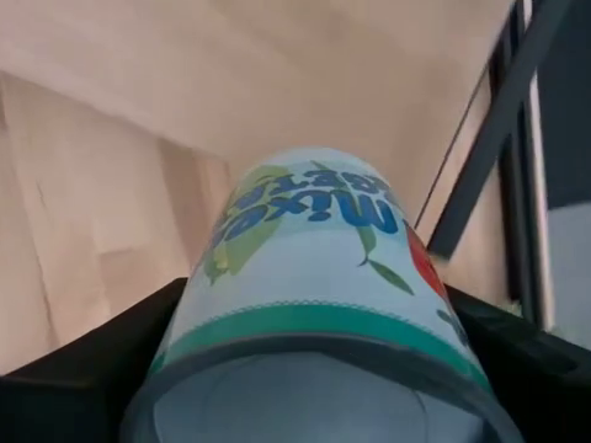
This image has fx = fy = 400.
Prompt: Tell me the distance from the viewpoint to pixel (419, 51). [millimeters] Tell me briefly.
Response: Close to 184 mm.

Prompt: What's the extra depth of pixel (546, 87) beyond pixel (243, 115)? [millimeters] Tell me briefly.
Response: 1061 mm more distance.

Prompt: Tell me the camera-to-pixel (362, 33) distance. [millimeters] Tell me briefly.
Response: Close to 179 mm.

